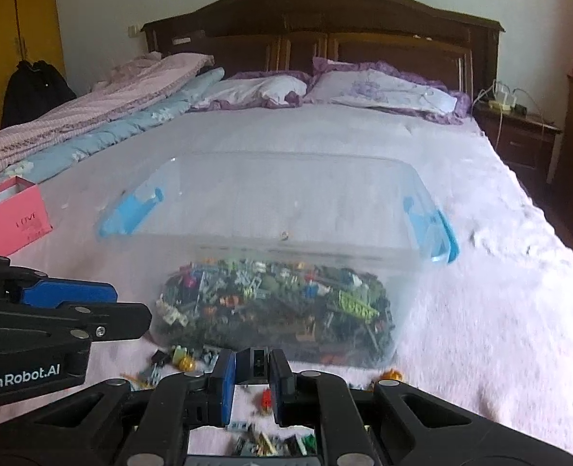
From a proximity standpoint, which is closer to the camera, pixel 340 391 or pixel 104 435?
pixel 104 435

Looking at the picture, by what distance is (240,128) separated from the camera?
3.797 feet

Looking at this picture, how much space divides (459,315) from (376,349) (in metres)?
0.14

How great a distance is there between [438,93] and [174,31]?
5.309 feet

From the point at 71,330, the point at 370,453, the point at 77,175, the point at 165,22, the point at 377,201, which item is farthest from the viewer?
the point at 165,22

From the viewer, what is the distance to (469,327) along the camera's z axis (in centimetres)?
34.8

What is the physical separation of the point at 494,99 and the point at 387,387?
76.03 inches

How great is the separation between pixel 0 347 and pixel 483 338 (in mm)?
398

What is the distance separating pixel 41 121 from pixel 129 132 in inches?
14.43

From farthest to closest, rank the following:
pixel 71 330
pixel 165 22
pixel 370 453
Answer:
pixel 165 22 > pixel 71 330 > pixel 370 453

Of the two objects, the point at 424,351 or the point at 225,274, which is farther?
the point at 424,351

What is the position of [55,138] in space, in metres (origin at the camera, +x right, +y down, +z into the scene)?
(-0.740, -0.335, 0.969)

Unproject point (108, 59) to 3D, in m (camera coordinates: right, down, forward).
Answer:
(-1.273, -1.345, 2.219)

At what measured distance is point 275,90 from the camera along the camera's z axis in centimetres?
155.2

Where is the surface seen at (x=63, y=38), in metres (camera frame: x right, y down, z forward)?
(-1.749, -1.680, 2.207)

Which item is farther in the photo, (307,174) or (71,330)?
(307,174)

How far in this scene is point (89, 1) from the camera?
6.575 feet

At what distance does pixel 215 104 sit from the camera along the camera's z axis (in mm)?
1584

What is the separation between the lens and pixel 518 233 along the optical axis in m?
0.54

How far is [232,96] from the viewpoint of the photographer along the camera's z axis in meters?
1.60

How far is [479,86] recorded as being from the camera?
5.192ft

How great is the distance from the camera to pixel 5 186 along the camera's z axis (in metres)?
0.58

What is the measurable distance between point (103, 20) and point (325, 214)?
266.0cm
